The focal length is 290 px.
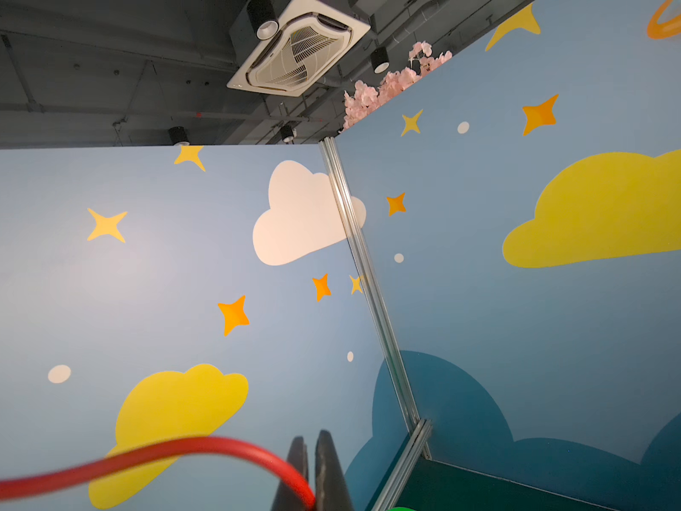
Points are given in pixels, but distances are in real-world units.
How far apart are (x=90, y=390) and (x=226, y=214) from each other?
0.33 meters

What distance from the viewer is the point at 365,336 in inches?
31.70

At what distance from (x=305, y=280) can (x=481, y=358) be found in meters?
0.47

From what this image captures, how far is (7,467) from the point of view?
0.842 ft

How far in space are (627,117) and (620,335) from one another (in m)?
0.36

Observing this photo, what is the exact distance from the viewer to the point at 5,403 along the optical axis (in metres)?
0.27

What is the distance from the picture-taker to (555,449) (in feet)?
2.27

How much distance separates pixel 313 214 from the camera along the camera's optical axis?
72.0 centimetres

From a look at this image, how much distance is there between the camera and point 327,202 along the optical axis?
77.3 cm

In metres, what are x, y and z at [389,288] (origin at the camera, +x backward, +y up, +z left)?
(-0.829, -0.091, -0.133)

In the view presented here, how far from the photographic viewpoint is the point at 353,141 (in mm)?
791

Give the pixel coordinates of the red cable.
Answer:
[170, 448]

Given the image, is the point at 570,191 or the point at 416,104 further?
the point at 416,104

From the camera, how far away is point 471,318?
0.73 metres

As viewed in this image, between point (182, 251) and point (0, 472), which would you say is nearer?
point (0, 472)

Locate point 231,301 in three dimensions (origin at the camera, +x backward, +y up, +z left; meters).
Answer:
(-0.505, -0.081, 0.204)

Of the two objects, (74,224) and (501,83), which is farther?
(501,83)

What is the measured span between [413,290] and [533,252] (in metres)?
0.27
